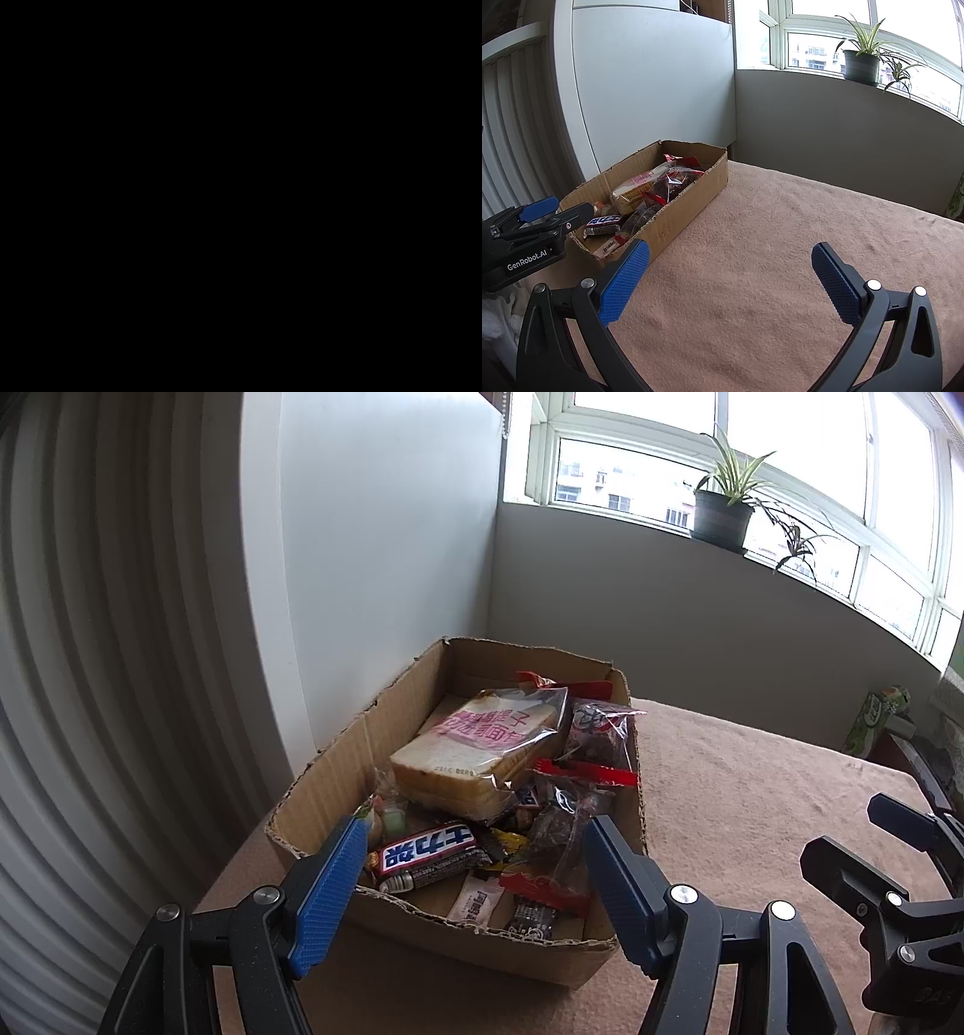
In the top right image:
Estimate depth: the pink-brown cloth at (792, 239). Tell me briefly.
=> From the lens, the pink-brown cloth at (792, 239) is about 24.2 cm away.
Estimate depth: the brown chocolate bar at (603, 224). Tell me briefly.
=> From the lens, the brown chocolate bar at (603, 224) is about 24.0 cm away.
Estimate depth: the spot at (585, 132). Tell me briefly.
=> From the lens, the spot at (585, 132) is about 28.6 cm away.
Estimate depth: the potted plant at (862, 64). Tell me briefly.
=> From the lens, the potted plant at (862, 64) is about 43.5 cm away.
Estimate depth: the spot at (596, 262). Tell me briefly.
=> From the lens, the spot at (596, 262) is about 16.1 cm away.
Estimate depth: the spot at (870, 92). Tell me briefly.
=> From the lens, the spot at (870, 92) is about 47.6 cm away.
